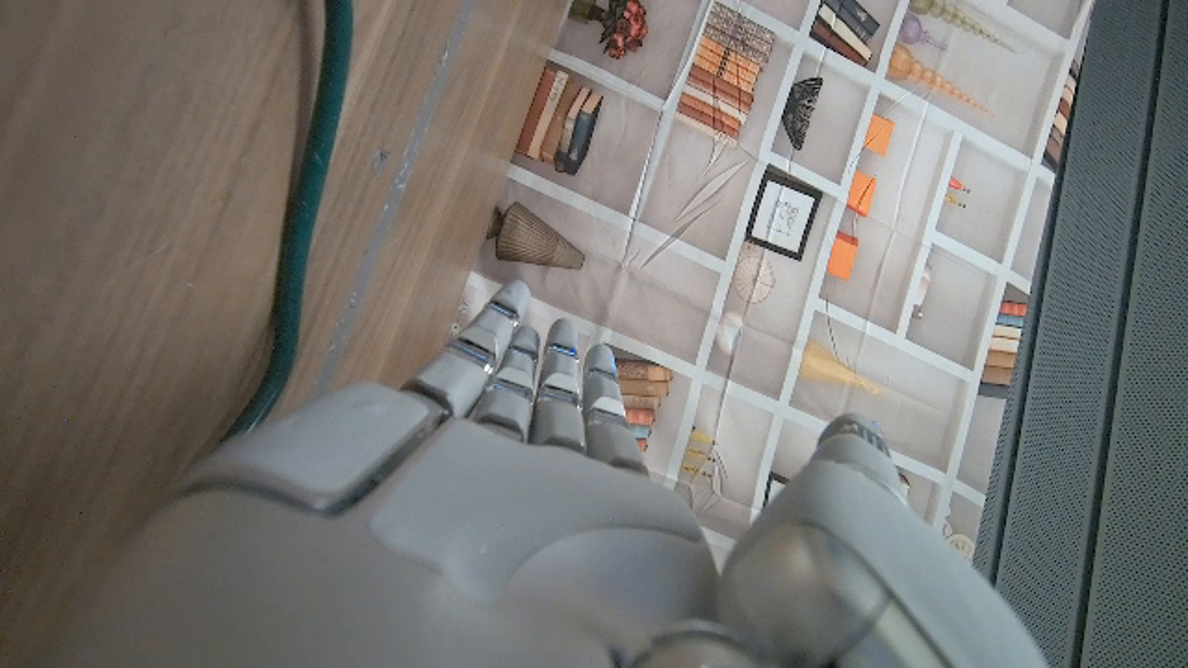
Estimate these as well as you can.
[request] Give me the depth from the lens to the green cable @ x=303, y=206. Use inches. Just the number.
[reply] 7.3
